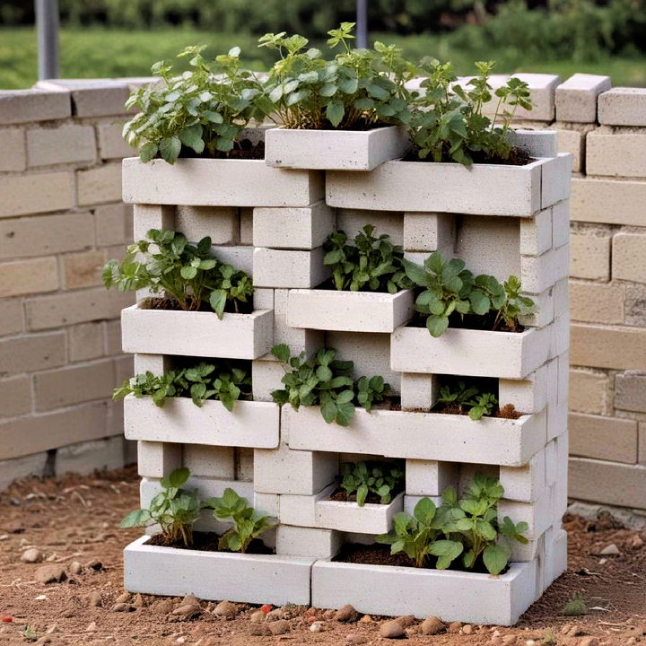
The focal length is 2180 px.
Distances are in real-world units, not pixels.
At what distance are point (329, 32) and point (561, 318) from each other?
129 centimetres

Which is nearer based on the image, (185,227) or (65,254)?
(185,227)

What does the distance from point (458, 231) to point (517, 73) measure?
2.99 m

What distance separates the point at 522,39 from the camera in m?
23.0

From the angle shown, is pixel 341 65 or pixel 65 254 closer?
pixel 341 65

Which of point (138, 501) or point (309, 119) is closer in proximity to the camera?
point (309, 119)

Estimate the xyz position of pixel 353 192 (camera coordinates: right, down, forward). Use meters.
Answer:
(0.10, -0.41, 6.84)

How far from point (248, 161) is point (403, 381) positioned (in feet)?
2.78

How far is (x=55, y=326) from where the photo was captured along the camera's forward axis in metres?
9.69

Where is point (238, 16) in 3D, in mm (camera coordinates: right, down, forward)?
(-992, -3586, 25479)

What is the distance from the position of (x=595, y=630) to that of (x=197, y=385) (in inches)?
59.0

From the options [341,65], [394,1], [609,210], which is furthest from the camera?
[394,1]

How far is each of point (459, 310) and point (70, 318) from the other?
139 inches

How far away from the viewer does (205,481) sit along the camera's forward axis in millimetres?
7366

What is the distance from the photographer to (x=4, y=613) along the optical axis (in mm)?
7145

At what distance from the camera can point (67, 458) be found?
9.96 metres

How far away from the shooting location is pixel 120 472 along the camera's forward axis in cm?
1020

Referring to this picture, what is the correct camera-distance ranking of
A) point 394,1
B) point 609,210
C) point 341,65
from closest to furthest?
point 341,65, point 609,210, point 394,1

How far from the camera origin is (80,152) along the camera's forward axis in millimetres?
9665

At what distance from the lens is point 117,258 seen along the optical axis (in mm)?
9972

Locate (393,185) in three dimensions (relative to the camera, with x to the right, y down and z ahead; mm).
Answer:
(218, -427, 6754)

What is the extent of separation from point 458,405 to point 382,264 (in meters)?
0.50

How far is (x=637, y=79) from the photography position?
831 inches
